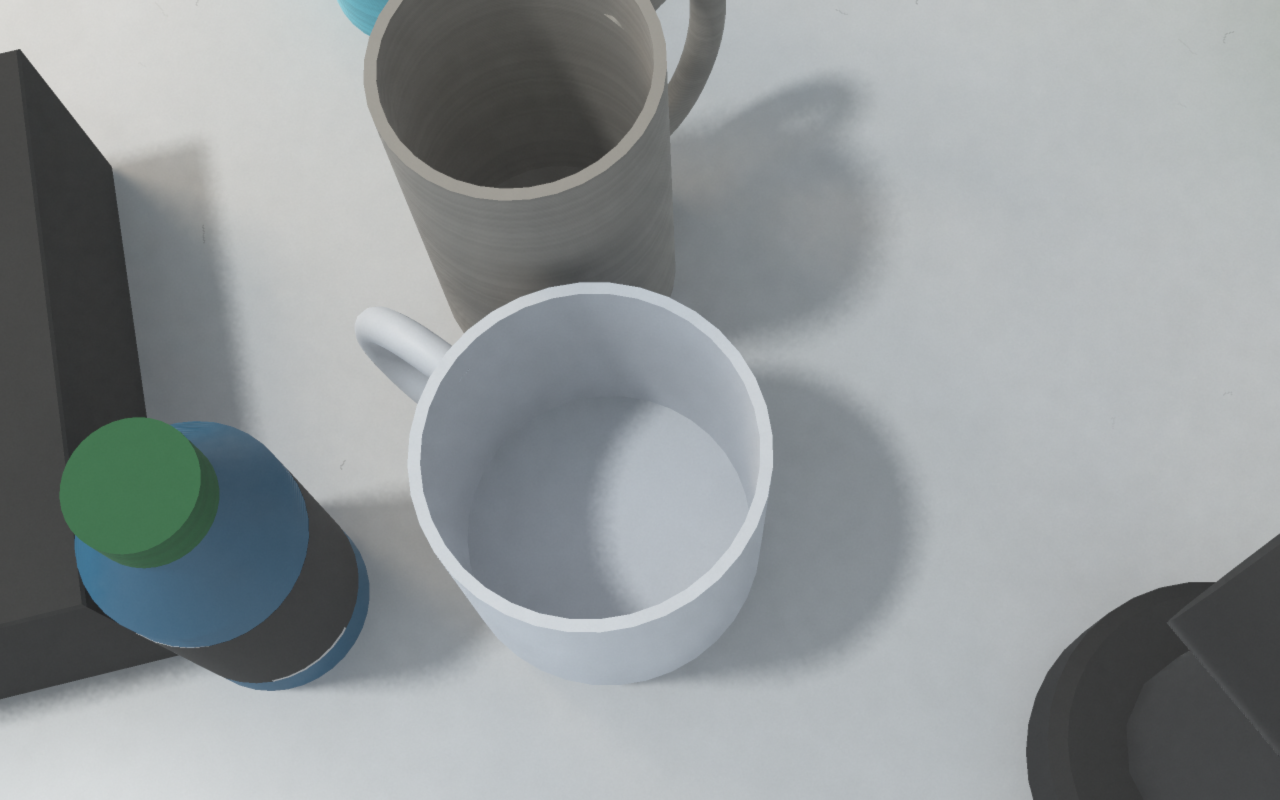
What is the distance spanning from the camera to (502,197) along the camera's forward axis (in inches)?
13.31

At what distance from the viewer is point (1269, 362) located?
1.440 ft

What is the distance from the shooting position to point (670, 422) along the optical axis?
1.430 feet

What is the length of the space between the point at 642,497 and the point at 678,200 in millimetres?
97

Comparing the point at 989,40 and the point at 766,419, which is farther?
the point at 989,40

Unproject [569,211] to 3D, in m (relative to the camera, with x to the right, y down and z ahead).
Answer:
(-0.016, -0.044, 0.348)

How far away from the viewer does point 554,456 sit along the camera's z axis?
1.424ft

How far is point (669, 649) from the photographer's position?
383mm

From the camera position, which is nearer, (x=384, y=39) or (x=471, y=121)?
(x=384, y=39)

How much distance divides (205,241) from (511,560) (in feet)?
0.467

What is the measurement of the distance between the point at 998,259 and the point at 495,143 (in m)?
0.154

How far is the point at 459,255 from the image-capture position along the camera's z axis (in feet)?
1.237

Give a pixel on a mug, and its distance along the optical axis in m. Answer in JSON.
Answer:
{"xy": [587, 473], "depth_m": 0.432}

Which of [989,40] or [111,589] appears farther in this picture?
[989,40]

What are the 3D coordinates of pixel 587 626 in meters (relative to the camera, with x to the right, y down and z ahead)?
(-0.012, 0.051, 0.341)

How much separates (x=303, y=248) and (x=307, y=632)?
13.4 centimetres

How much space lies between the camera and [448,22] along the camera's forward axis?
1.242 ft

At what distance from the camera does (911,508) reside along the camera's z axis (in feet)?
1.407
